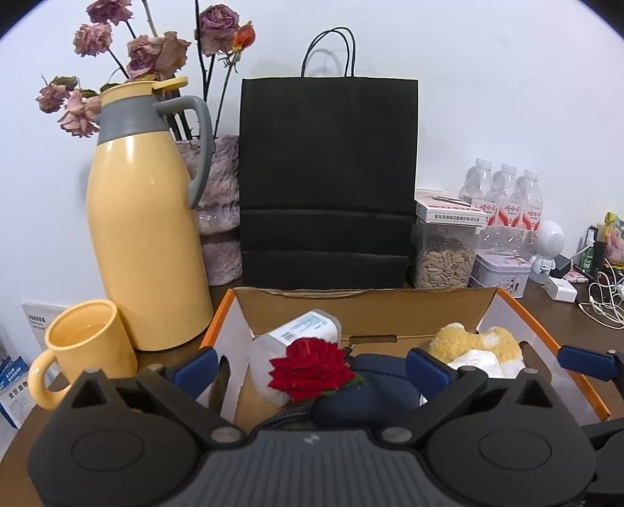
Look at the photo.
### From this vantage point, how far off is the black paper bag seen at column 328, row 183?
Approximately 392mm.

### I want to know how far the seed jar seen at column 445, row 257 is from the open cardboard box seen at column 363, row 312.
The distance is about 190mm.

### distance from camera to the seed jar seen at column 445, row 257?
Approximately 419mm.

### How far is the yellow mug seen at column 84, row 349 away from the black paper bag seen at column 328, row 183?
Around 364mm.

### Assess if the yellow plush toy seen at column 468, row 341 is at a larger distance from the camera than the dark blue pouch seen at column 371, row 390. Return a boolean.
True

### If you measured from the camera, would the open cardboard box seen at column 363, row 312 or the yellow thermos seen at column 144, row 234 be closer?
Looks like the yellow thermos.

### I'd like to know which is nearer the camera: the yellow mug seen at column 84, row 349 or the spot at column 191, row 282.
It's the yellow mug seen at column 84, row 349.

